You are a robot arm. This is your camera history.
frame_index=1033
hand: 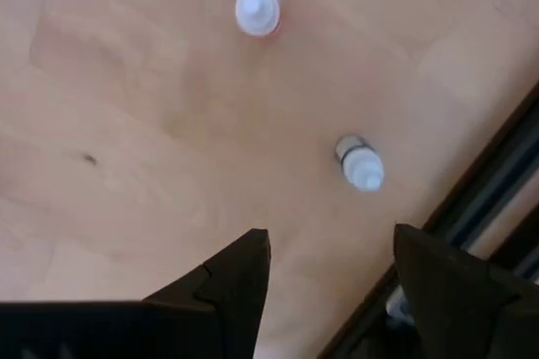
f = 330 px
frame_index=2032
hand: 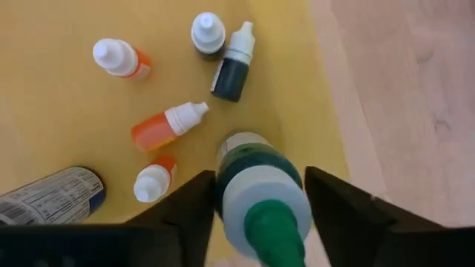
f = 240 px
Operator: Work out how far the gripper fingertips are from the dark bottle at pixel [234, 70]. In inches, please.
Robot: 2.7
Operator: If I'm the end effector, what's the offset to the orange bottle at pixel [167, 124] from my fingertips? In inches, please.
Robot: left by 2.1, up by 0.4, forward by 1.7
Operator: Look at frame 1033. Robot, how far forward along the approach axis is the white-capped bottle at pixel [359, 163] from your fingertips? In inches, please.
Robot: 2.0
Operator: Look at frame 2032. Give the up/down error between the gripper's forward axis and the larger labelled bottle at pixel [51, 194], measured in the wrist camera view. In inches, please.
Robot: down by 0.5
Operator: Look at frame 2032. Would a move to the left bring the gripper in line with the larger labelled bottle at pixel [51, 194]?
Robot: Yes.
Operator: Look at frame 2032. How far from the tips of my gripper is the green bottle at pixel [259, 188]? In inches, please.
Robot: 1.5
